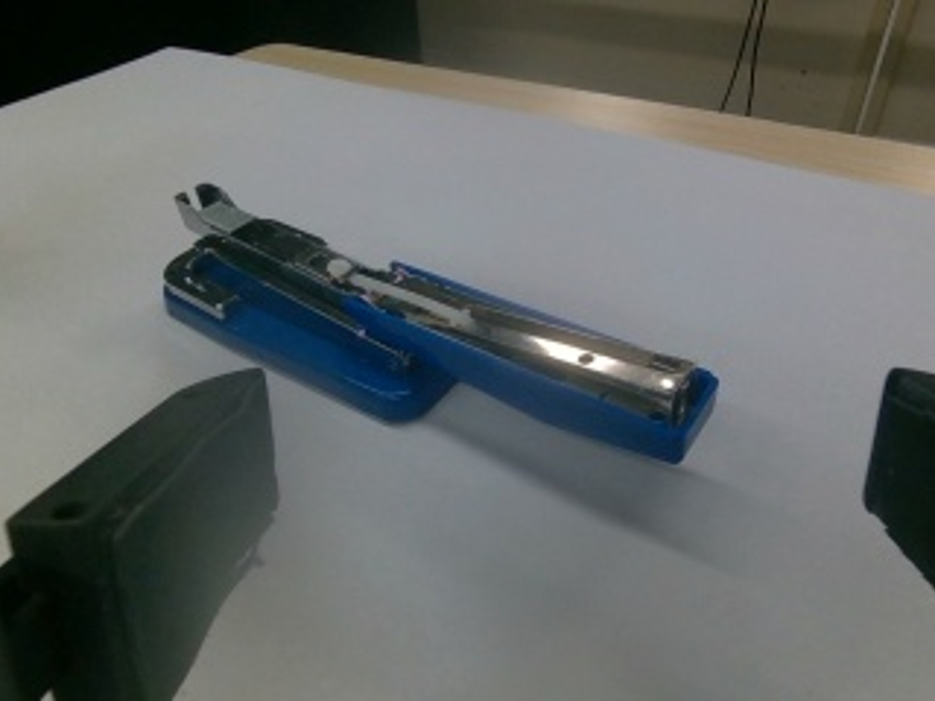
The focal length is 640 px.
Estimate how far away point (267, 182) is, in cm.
33.5
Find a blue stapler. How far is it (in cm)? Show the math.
Location: (375, 334)
Opposite edges: (401, 420), (452, 280)
Span in the image = sqrt((452 - 401)**2 + (420 - 280)**2) = 149 px
Physical span ~ 4.7 cm
Distance = focal length * physical span / span in the image = 640 * 4.7 / 149 = 20.2 cm
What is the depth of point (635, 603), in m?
0.152
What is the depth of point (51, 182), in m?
0.354
